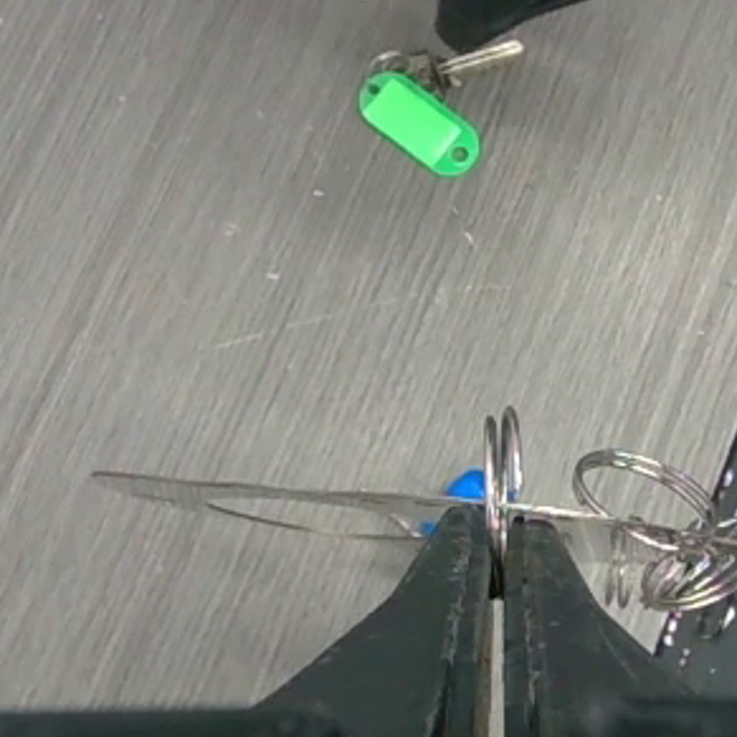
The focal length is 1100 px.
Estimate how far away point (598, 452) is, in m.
0.387
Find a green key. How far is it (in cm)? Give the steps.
Location: (401, 110)
Endpoints: (366, 81), (474, 165)
Apparent size = √((474 − 366)² + (165 − 81)²) = 137 px
Physical size ≈ 5.0 cm
Distance from the camera = focal length × physical size / apparent size = 1100 × 5.0 / 137 = 40.1 cm
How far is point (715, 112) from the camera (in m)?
0.415
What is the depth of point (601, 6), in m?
0.417
